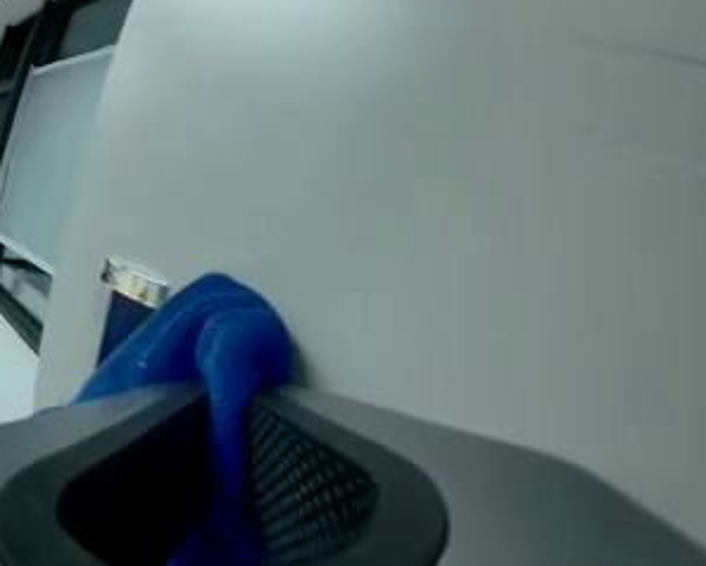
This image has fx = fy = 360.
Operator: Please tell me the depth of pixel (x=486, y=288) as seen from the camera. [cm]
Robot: 9.5 centimeters.
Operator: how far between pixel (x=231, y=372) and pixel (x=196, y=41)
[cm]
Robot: Around 13.2 centimeters.
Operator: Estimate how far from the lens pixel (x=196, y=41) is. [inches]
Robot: Looks like 4.7 inches.
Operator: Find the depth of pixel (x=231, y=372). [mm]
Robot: Close to 101 millimeters.
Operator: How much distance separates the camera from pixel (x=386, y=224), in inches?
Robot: Maybe 4.0 inches.
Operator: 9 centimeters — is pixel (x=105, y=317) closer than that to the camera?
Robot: nope
